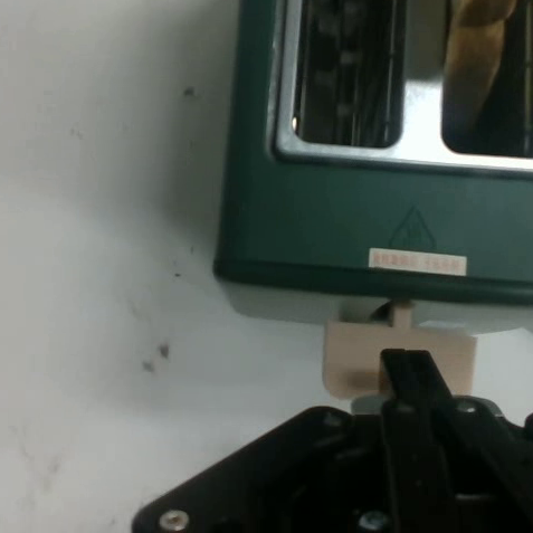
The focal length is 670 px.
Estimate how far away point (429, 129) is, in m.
0.229
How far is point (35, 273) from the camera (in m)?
0.382
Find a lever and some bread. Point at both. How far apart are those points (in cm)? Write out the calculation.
Lever: pixel (351, 358), depth ≈ 23.3 cm
Bread: pixel (478, 51), depth ≈ 22.8 cm
Difference across the image ≈ 11.2 cm
Depth difference = 23.3 - 22.8 = 0.5 cm
Total distance = √(difference across the image² + depth difference²) = √(11.2² + 0.5²) = 11.2 cm
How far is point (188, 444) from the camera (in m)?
0.369
